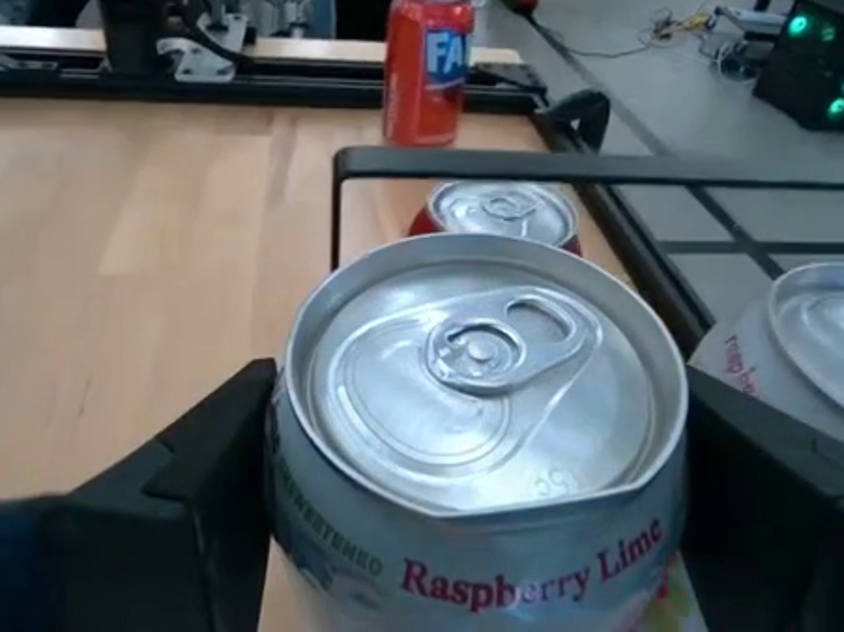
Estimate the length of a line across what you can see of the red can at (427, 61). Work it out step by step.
Actual size ≈ 6.2 cm
Opposite edges: (386, 59), (466, 64)
Size in the image = √((466 − 386)² + (64 − 59)²) = 80 px
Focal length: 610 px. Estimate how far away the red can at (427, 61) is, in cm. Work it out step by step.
Depth = focal length × actual size / size in the image = 610 × 6.2 / 80 = 47.3 cm
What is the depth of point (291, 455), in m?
0.080
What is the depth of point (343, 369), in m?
0.083
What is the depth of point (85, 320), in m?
0.324
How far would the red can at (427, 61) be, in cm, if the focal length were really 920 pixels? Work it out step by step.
Depth = focal length × actual size / size in the image = 920 × 6.2 / 80 = 71.3 cm
